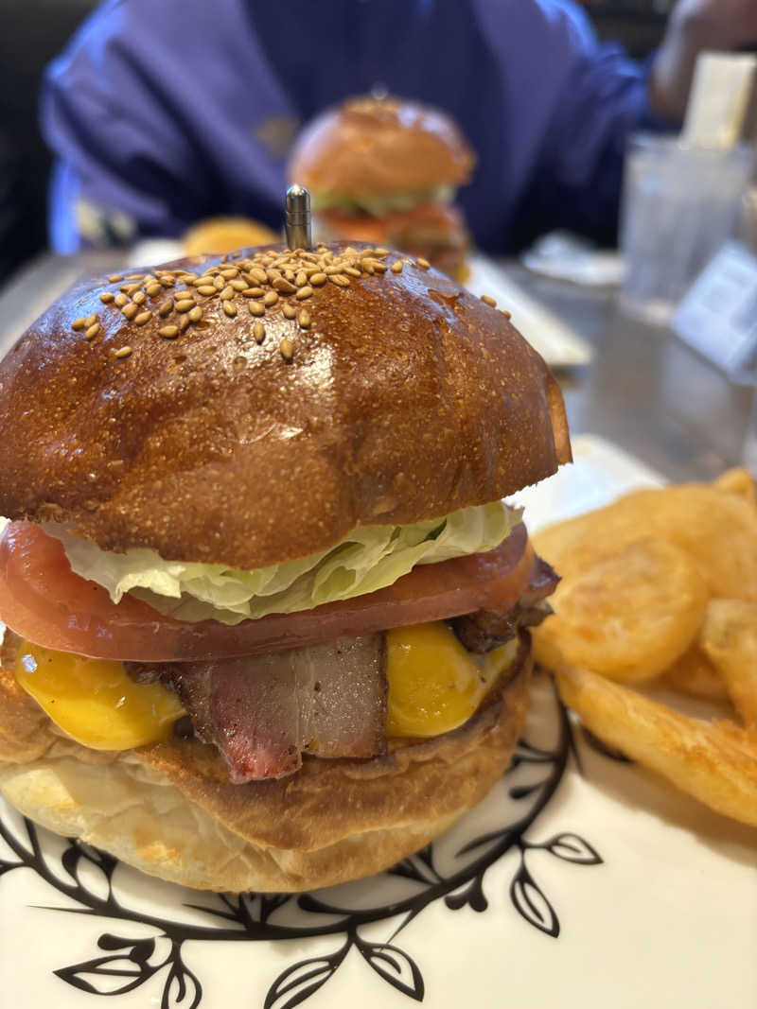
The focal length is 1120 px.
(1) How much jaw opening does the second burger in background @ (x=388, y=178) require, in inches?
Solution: Roughly 3.9 inches
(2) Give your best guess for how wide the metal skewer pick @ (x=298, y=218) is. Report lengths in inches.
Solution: Roughly 0.2 inches
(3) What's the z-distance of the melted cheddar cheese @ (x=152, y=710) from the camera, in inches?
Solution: Roughly 8.7 inches
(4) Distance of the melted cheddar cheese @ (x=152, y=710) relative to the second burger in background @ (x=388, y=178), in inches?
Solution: Roughly 15.3 inches
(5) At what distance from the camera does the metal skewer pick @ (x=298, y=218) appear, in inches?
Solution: Roughly 9.4 inches
